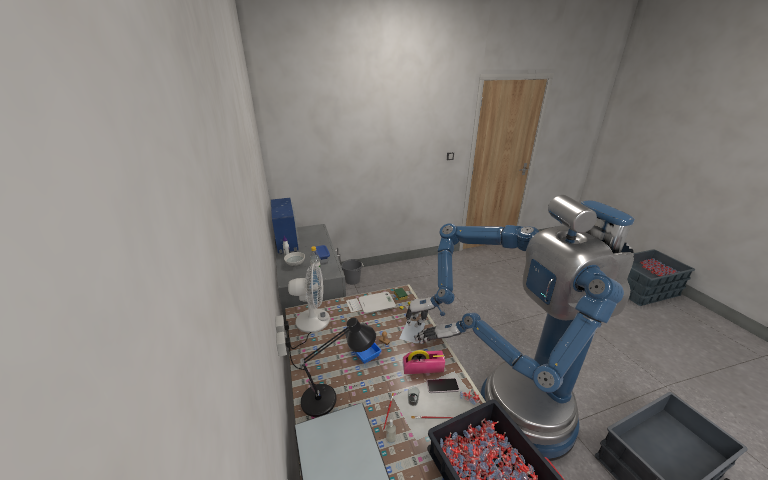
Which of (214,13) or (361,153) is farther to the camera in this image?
(361,153)

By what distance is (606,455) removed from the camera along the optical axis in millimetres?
2017

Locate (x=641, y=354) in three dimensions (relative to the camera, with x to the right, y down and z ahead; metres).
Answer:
(2.160, 0.961, 2.815)

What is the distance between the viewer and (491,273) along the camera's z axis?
3881mm

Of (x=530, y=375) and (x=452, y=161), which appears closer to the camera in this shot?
(x=530, y=375)

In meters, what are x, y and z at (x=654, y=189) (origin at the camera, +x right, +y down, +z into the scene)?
(2.948, -0.550, 3.656)

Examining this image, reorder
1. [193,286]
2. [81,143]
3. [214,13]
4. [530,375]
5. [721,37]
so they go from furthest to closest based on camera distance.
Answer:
[721,37] > [530,375] > [214,13] > [193,286] > [81,143]

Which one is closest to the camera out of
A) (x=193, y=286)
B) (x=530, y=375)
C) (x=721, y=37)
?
(x=193, y=286)

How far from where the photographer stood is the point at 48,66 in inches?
8.89

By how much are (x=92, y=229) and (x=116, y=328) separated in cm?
7.8

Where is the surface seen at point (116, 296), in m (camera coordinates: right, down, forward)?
(-0.213, 0.045, 0.267)

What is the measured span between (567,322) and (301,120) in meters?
2.65

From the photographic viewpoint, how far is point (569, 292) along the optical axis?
157.4cm

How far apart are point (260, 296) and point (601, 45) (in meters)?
4.37

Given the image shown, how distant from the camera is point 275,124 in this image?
3019mm

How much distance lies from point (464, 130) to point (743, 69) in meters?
2.32

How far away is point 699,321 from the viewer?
3.17m

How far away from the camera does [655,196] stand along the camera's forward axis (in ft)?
12.00

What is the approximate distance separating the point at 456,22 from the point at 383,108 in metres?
1.01

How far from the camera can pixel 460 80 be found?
3349 mm

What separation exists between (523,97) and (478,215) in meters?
1.40

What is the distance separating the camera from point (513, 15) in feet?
10.56

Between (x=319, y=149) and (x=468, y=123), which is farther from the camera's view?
(x=468, y=123)
